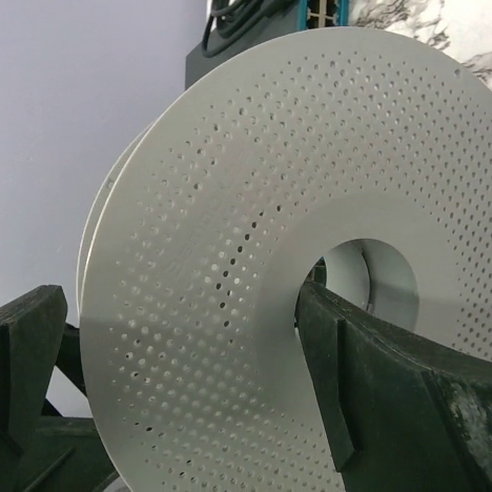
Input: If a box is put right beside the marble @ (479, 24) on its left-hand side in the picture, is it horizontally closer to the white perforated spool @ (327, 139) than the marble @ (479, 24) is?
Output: Yes.
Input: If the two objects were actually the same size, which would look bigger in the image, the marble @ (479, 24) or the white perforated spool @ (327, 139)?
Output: The white perforated spool.
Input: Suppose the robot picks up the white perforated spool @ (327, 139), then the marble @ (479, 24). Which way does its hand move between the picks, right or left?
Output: Right.
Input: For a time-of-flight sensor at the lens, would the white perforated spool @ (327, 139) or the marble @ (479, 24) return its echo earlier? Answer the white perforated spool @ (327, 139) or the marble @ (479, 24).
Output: The white perforated spool.
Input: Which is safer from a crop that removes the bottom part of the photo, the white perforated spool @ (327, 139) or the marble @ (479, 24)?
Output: The marble.
